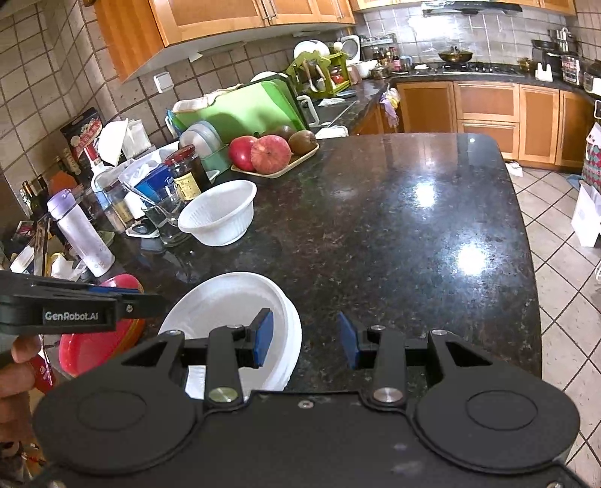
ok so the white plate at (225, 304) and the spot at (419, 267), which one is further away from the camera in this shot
The spot at (419, 267), by depth.
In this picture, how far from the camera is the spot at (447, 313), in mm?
It's roughly 224 mm from the lens.
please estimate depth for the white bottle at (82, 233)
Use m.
About 0.423 m.
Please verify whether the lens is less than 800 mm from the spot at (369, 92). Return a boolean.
false
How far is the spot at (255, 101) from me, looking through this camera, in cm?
62.0 cm or so.
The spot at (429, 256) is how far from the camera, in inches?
The spot at (429, 256) sits about 11.0 in away.
